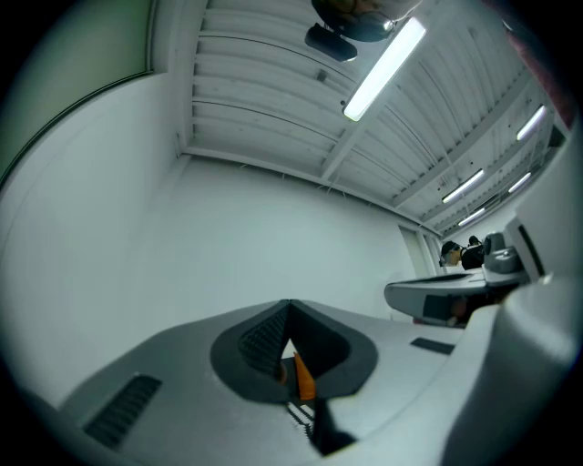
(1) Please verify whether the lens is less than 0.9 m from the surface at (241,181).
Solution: no
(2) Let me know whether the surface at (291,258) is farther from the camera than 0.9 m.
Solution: yes
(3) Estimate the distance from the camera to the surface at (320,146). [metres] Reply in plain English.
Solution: I'd estimate 1.66 m.
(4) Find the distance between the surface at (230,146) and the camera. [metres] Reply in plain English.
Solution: Roughly 1.54 m from the viewpoint.
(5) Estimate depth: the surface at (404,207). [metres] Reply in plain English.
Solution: Roughly 2.91 m.
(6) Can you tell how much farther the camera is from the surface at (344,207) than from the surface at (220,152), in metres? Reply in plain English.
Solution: by 0.71 m
